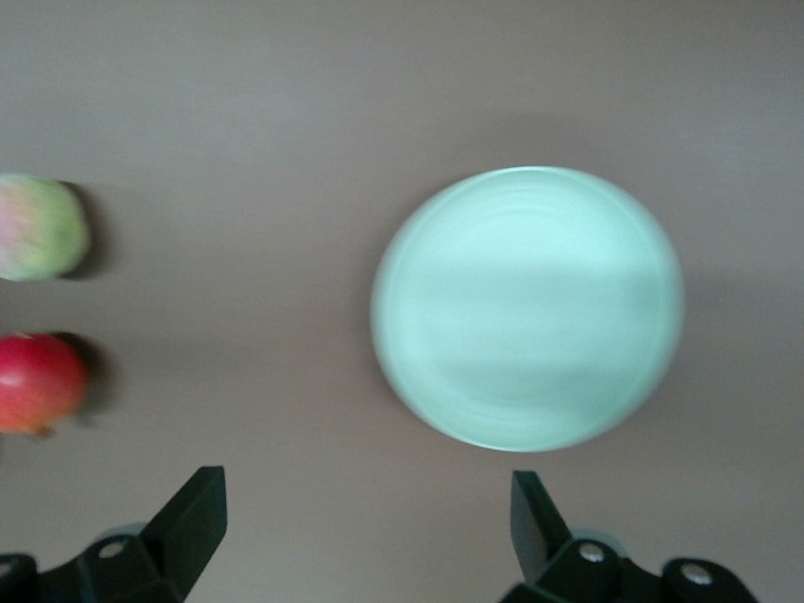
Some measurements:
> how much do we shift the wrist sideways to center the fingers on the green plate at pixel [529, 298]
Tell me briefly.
Best guess: 4.4 inches right.
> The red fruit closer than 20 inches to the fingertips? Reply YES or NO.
YES.
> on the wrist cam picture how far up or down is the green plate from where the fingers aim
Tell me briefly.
1.5 inches up relative to the gripper axis.
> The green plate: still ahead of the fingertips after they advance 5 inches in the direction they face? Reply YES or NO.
YES.
